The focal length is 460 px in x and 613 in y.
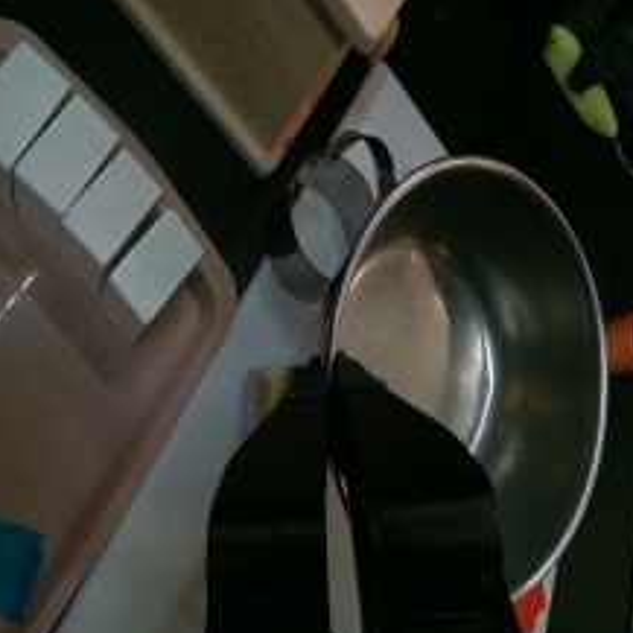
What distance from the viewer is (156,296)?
0.574 feet

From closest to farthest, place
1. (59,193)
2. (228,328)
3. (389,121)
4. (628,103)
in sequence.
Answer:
1. (59,193)
2. (228,328)
3. (389,121)
4. (628,103)

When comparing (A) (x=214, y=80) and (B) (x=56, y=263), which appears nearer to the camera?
(B) (x=56, y=263)

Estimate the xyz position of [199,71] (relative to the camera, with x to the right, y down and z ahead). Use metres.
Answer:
(-0.059, -0.093, 0.228)

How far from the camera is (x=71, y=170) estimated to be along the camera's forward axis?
16.7 cm

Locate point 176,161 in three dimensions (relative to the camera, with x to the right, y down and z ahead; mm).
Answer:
(-69, -57, 223)

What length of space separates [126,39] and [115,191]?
3.21 inches

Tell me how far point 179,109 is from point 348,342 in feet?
0.434

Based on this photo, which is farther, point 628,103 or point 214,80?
point 628,103

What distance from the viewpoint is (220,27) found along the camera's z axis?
206mm

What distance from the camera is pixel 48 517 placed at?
175 millimetres

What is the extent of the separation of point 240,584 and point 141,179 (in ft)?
0.464

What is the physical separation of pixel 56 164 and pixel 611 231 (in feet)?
1.457

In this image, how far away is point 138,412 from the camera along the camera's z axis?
195 millimetres

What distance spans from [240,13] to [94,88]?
7.3cm

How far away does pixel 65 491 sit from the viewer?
17.9cm

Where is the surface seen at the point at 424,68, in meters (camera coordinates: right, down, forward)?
(0.077, -0.133, 0.321)

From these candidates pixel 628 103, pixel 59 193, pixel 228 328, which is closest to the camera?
pixel 59 193

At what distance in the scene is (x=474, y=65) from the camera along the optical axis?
349mm

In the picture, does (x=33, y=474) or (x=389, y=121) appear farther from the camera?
(x=389, y=121)

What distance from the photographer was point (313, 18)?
18.1 cm

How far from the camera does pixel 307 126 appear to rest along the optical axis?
0.868 feet

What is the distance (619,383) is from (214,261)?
35.1 cm
